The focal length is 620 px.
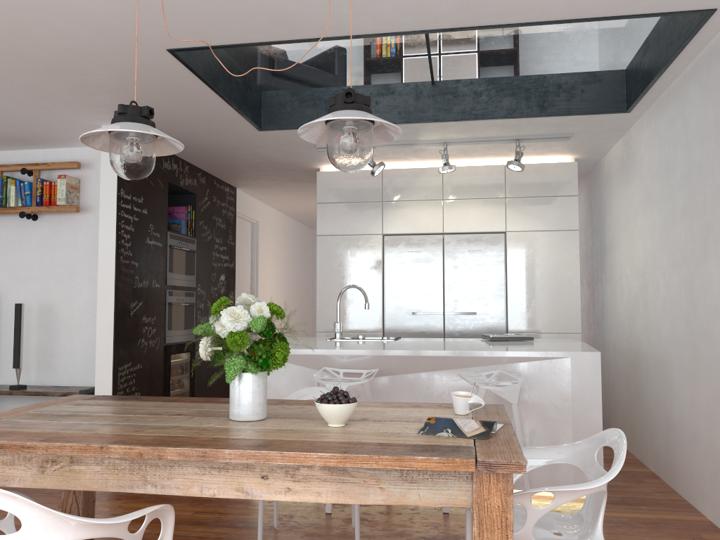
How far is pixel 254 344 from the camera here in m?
2.14

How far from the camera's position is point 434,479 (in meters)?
1.67

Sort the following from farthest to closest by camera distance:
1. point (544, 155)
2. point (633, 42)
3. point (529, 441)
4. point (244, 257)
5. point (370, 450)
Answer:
1. point (244, 257)
2. point (544, 155)
3. point (633, 42)
4. point (529, 441)
5. point (370, 450)

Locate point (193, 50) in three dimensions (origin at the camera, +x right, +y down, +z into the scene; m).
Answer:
(-0.96, -1.26, 3.59)

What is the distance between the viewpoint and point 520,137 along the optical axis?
499 centimetres

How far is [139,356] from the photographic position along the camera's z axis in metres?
4.93

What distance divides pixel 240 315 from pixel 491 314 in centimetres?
385

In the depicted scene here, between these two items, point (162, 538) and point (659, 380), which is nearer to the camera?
point (162, 538)

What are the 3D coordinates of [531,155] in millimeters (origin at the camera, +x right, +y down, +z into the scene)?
(1539, -1033, 5603)

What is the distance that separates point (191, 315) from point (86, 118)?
2076 millimetres

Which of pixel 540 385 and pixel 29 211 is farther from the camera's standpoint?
pixel 29 211

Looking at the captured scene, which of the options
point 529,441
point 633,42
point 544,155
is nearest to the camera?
point 529,441

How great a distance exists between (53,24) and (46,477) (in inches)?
87.9

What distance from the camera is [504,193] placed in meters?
5.68

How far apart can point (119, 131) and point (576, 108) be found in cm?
329

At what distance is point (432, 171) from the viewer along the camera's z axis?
579 cm

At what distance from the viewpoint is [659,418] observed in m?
4.16

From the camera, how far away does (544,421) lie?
368 cm

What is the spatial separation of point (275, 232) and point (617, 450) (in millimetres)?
6972

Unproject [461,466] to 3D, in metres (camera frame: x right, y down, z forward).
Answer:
(0.26, 0.51, 1.61)

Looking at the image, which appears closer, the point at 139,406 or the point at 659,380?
the point at 139,406

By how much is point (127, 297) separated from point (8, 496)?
347 cm

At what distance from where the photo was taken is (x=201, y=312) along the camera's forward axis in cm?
611
